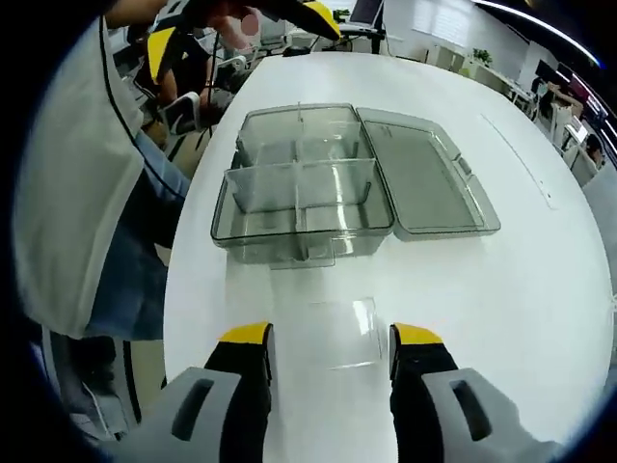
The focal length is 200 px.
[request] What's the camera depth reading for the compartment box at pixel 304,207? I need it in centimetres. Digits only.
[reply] 18.0
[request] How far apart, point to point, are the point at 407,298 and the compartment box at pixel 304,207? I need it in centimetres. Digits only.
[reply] 11.6
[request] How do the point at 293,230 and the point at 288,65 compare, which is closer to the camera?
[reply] point at 293,230
